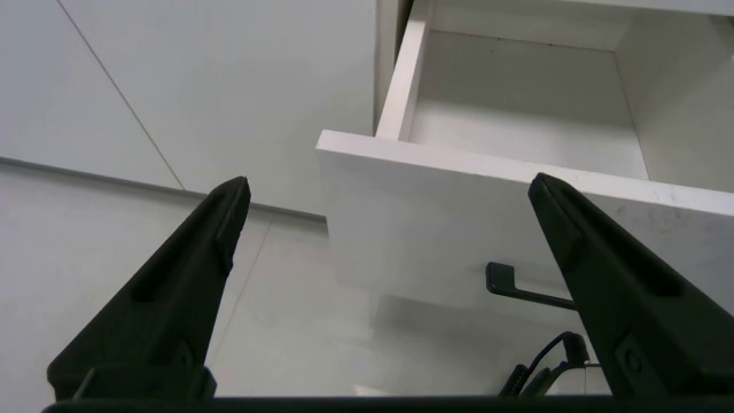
So how far away from us is point column 650, row 24 in this picture? (Unit: millimetres)
Answer:
roughly 516 millimetres
distance from camera to point column 178, row 47? (Unit: millimetres)
Answer:
roughly 407 millimetres
For this image, is point column 84, row 39 less than 800 millimetres away from the camera? (yes/no)
Answer:
yes
distance from camera to point column 275, row 37? (Unit: millimetres)
Answer:
roughly 381 millimetres
Is it point column 595, row 121 or point column 404, row 325 that's farther from the camera?
Answer:
point column 404, row 325
Give the depth of point column 396, row 320 relative to the camera. (Unit: millimetres)
Answer:
roughly 739 millimetres
How far is point column 595, row 121 from point column 84, row 39? (Unit: millimetres)
Answer:
roughly 669 millimetres
